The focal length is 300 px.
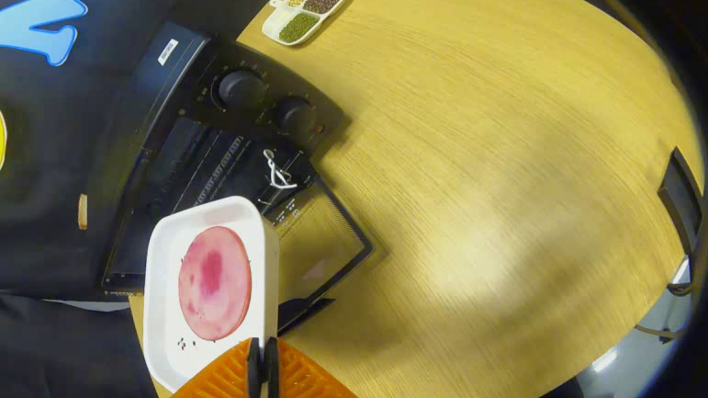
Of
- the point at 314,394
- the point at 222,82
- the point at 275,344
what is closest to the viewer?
the point at 314,394

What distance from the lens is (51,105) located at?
0.341 metres

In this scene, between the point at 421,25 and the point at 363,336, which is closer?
the point at 363,336

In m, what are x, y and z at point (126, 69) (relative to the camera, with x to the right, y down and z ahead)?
(-0.447, -0.338, 0.428)

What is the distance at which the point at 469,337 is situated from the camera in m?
0.191

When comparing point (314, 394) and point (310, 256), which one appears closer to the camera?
point (314, 394)

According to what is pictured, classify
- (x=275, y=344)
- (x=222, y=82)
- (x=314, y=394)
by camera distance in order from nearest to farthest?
(x=314, y=394), (x=275, y=344), (x=222, y=82)

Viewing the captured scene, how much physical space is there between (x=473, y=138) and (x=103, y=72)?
0.672 m

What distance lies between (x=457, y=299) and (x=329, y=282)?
0.392 feet

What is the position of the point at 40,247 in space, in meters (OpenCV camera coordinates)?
(-0.857, 0.142, 0.459)

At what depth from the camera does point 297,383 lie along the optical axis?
0.296 ft

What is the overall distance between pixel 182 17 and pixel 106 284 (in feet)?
2.005

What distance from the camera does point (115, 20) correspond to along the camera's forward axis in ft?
1.105

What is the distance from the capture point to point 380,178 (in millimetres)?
291

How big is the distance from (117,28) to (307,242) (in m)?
0.618

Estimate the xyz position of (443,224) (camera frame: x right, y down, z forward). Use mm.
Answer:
(76, 23, 239)

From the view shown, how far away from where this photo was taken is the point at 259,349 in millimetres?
116

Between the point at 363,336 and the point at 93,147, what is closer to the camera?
the point at 363,336

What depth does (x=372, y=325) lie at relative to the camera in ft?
0.792

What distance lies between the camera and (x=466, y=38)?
27.1 cm

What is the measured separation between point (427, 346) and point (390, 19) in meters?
0.433

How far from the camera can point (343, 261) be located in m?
0.283
